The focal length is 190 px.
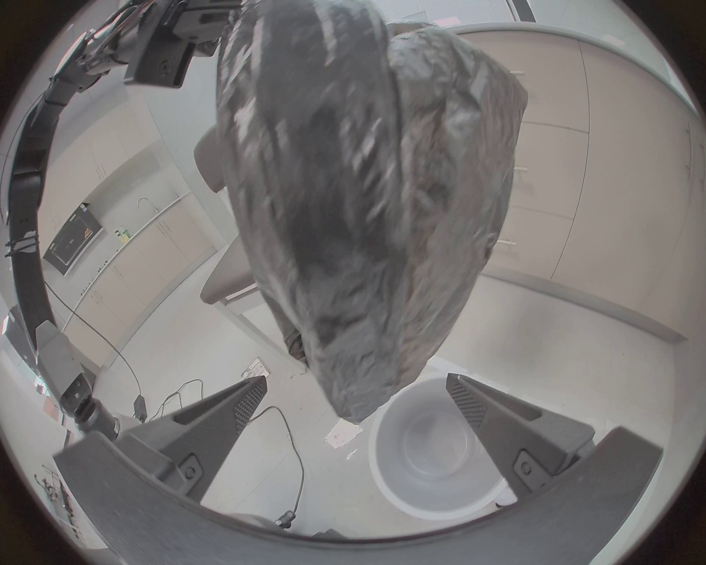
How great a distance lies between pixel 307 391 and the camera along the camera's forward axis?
57.6 centimetres

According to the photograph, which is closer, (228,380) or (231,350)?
(228,380)

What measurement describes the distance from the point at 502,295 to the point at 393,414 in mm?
593

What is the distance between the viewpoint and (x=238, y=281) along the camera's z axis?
0.332 meters

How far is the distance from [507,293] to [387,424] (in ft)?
2.089

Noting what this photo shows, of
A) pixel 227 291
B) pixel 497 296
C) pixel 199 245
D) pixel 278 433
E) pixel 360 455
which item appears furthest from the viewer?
pixel 199 245

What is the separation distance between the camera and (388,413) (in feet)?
0.906

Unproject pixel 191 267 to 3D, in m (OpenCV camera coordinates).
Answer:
(-1.804, -0.165, 1.704)

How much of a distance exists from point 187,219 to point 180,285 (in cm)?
78.4

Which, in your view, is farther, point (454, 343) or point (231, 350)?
point (231, 350)

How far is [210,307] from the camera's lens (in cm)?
116.0

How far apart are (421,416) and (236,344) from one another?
86.5 centimetres

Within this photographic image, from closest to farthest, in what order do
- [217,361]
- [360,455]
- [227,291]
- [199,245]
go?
1. [227,291]
2. [360,455]
3. [217,361]
4. [199,245]

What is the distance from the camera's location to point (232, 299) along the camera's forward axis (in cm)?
35.7

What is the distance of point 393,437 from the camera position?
0.338 m

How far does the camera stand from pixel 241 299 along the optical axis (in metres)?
0.366

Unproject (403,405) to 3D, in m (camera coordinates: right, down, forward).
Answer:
(0.095, 0.230, 0.313)

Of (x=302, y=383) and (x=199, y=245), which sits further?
(x=199, y=245)

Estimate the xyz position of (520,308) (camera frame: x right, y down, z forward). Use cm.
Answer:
(58.8, 9.1, 53.1)

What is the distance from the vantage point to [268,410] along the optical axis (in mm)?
552

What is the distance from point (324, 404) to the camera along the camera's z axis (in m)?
0.530

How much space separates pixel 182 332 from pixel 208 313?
269mm

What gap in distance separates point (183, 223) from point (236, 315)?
6.662ft
